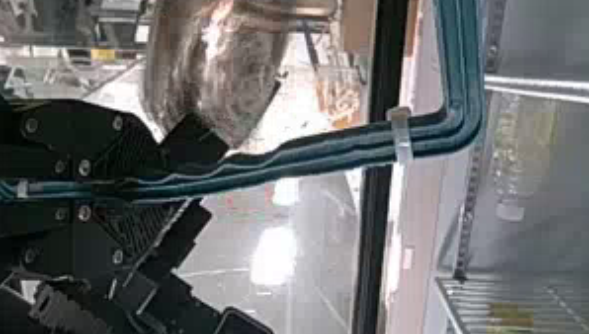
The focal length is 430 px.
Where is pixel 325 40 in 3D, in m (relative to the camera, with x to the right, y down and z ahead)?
(0.043, -0.175, 0.604)

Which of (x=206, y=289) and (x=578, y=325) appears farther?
(x=206, y=289)

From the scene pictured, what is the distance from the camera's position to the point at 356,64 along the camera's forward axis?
24.04 inches

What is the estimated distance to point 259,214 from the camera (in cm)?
65.4

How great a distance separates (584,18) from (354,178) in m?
0.359

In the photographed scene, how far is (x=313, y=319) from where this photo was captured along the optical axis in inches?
26.87

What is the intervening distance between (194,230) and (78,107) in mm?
185

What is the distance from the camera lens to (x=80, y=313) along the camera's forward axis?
0.332 m

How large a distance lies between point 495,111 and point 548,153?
0.405 feet

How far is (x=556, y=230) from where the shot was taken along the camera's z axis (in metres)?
0.603

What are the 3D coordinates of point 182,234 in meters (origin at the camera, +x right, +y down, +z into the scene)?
(-0.076, 0.046, 0.293)

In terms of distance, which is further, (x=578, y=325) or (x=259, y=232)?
(x=259, y=232)

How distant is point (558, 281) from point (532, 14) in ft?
1.252

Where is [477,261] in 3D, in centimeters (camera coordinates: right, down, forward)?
(26.9, 14.0, 61.5)

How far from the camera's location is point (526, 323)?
1.675ft

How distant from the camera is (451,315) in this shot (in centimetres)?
51.3

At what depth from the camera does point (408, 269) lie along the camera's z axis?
62.4cm

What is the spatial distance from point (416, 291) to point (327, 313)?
0.486 ft

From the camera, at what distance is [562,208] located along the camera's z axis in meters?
0.596

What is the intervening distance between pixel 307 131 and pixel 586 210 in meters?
0.415
